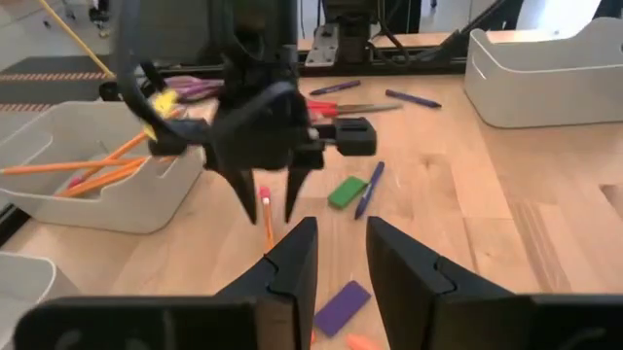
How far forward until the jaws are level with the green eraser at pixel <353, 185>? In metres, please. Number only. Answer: 0.232
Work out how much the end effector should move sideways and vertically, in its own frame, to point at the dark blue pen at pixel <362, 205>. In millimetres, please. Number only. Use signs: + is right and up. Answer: [40, -85]
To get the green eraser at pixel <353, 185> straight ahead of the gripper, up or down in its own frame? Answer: down
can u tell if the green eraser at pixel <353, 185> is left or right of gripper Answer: right
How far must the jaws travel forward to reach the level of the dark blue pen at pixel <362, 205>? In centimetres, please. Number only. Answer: 20.5
